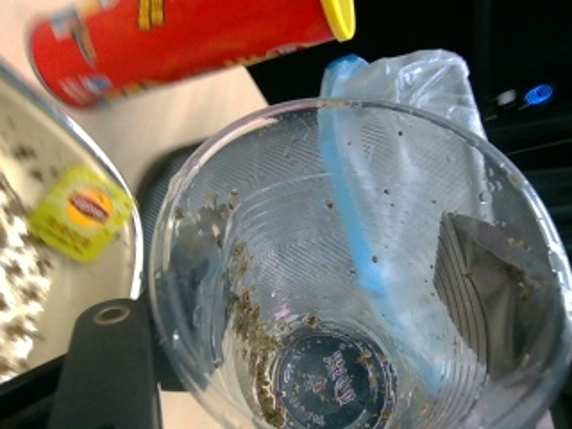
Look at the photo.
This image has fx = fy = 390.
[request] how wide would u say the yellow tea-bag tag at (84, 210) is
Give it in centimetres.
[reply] 2.8 centimetres.
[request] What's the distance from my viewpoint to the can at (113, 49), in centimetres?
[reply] 24.6 centimetres.
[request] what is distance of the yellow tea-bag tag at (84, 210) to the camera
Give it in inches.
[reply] 5.9 inches.
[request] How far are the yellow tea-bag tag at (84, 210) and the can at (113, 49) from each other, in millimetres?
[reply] 146 millimetres.
